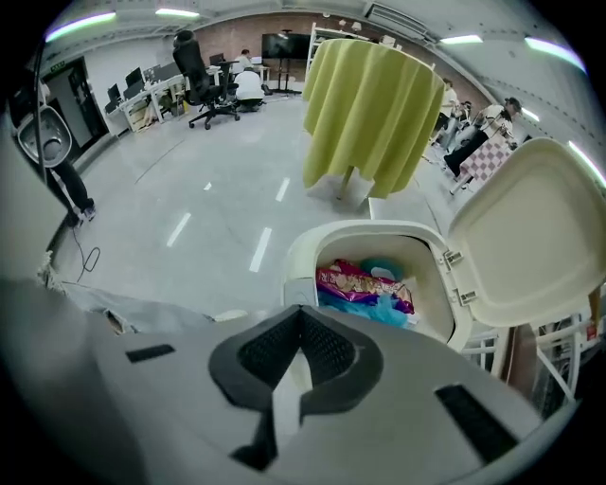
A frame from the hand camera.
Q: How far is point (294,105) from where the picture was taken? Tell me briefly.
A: Estimated at 83.6 in.
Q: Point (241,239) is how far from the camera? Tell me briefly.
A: About 24.0 in from the camera.
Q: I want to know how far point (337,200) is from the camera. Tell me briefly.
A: 31.2 in, roughly.
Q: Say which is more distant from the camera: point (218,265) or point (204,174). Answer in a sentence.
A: Point (204,174) is the farther one.
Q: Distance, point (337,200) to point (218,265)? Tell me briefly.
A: Straight line: 27.4 in.
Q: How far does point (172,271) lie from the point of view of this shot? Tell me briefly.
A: 19.3 in.
